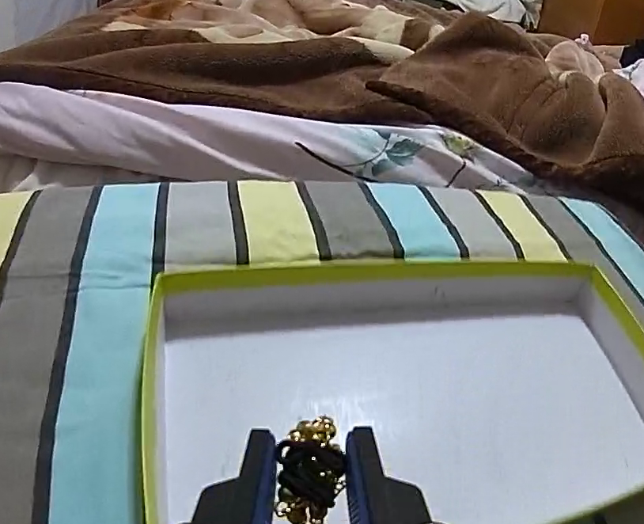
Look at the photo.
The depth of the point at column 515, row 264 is 0.28 meters.
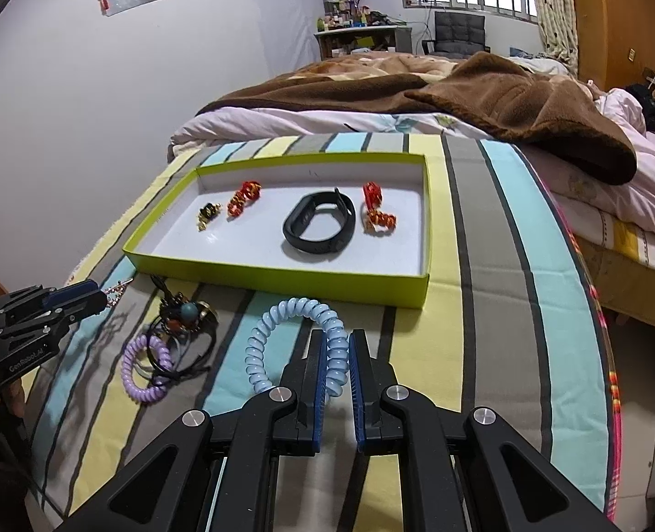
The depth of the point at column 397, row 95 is 0.60 meters.
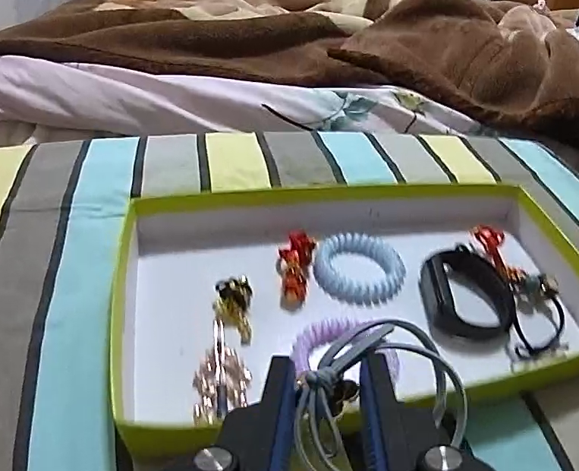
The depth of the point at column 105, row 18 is 0.69 meters.
